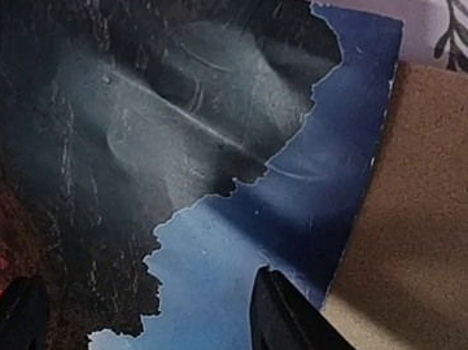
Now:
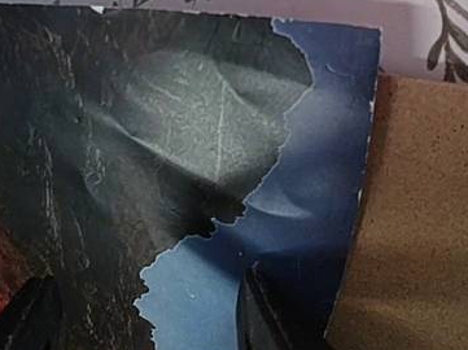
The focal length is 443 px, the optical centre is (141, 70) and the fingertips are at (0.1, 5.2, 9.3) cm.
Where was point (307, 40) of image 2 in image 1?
[341, 24]
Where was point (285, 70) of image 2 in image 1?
[318, 48]
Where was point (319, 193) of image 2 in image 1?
[336, 159]
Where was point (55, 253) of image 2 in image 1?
[65, 210]
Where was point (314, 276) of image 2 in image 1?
[324, 234]
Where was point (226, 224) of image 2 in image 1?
[246, 184]
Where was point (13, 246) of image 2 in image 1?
[18, 203]
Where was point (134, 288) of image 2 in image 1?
[145, 245]
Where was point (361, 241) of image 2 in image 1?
[367, 204]
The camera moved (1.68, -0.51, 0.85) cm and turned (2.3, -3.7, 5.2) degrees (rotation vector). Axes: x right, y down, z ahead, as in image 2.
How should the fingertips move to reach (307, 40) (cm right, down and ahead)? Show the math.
Same point in image 1: (341, 24)
Lens distortion: too large to triangulate
Estimated depth: about 7.9 cm
Right of the camera = (x - centre x) * depth / focal length = (307 - 141) * 7.9 / 443 = 3.0 cm
Down from the camera = (y - centre y) * depth / focal length = (40 - 70) * 7.9 / 443 = -0.5 cm
From the fingertips = (right, down, depth) - fingertips = (3.0, -0.5, 7.9) - (0.1, 5.2, 9.3) = (2.9, -5.7, -1.4) cm
Between the fingers? no
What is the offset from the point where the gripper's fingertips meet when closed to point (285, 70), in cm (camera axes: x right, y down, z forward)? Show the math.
Same point in image 1: (318, 48)
Lens distortion: large, but it mostly cancels out here
Corrected for the turn = (318, 48) rotated by (-2.3, 3.7, -5.2) degrees = (350, 48)
Disparity in x = 350 - 285 = 65 px
Pixels from centre = 350 - 141 = 209 px
Depth = (focal length * move right - pixels from centre * move ahead) / disparity = (443 * 1.68 - 209 * 0.85) / 65 = (744.24 - 177.65) / 65 = 566.59 / 65 = 8.7 cm
Right of the camera: about 3.0 cm
Down from the camera: about 0.0 cm
From the fingertips = (right, down, depth) - fingertips = (3.0, 0.0, 8.7) - (0.1, 5.2, 9.3) = (2.9, -5.2, -0.6) cm
Between the fingers? no
